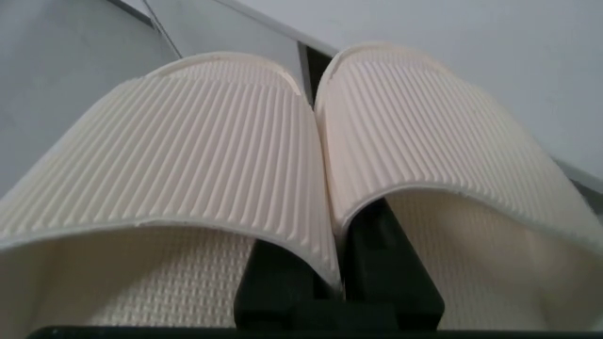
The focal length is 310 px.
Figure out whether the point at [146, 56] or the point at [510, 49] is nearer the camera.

The point at [510, 49].

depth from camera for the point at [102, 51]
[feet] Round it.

About 5 ft.

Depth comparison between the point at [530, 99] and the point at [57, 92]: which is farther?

The point at [57, 92].

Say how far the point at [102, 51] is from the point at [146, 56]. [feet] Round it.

About 1 ft.

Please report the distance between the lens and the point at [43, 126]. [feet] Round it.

About 5 ft.

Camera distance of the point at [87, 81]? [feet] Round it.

About 5 ft.

